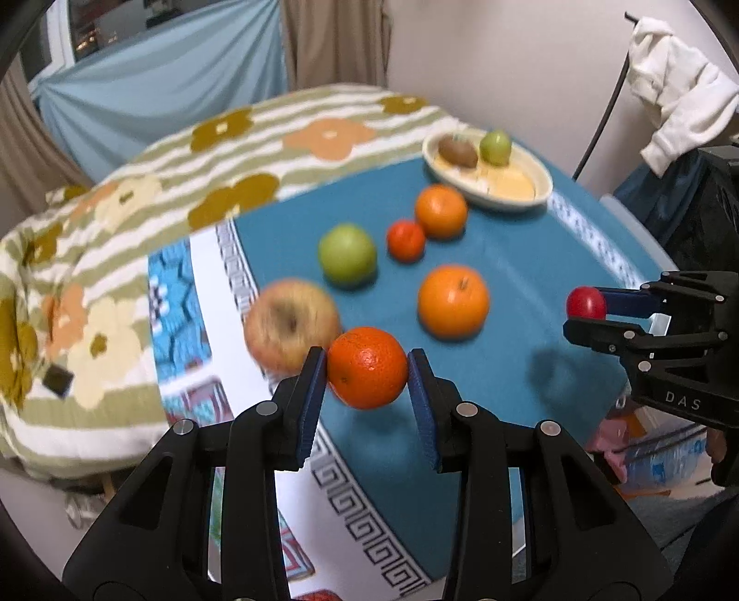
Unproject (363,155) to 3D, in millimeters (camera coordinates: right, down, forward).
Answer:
(-10, -362, 752)

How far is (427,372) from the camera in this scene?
99mm

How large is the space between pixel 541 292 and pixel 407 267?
5.89 inches

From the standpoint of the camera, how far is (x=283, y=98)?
97.6 cm

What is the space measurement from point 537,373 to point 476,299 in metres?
0.097

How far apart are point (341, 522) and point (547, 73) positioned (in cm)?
116.9

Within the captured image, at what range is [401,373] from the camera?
0.366 ft

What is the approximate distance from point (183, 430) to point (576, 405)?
0.286m

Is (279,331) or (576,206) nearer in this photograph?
(279,331)

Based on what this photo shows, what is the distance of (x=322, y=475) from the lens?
0.562 feet

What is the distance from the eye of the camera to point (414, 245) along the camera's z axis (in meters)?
0.266

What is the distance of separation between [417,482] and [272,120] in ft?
3.607

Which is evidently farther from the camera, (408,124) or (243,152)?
(408,124)

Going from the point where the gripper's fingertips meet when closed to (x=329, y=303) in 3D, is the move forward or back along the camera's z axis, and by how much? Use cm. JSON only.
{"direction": "forward", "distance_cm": 7.0}

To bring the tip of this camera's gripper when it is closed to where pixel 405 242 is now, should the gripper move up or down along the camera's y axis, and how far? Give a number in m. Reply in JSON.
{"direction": "up", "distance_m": 0.074}

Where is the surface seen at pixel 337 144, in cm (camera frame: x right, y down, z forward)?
(-9.0, -41.8, 78.1)

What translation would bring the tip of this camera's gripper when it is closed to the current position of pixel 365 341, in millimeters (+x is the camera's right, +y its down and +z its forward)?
(0, -11, -17)

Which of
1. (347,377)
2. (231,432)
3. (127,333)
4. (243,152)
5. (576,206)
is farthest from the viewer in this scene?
(243,152)

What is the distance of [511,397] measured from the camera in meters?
0.204

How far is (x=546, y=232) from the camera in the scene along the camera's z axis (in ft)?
1.050

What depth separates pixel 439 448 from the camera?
6.6cm

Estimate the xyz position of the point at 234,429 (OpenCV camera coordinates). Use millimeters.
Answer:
(-36, 40, 64)

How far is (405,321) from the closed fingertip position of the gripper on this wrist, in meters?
0.121

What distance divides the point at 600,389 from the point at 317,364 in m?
0.277

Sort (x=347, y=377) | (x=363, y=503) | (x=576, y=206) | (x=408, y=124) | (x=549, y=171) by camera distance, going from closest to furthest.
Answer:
(x=347, y=377) → (x=363, y=503) → (x=576, y=206) → (x=549, y=171) → (x=408, y=124)

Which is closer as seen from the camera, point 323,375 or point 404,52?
point 323,375

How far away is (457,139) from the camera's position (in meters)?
0.366
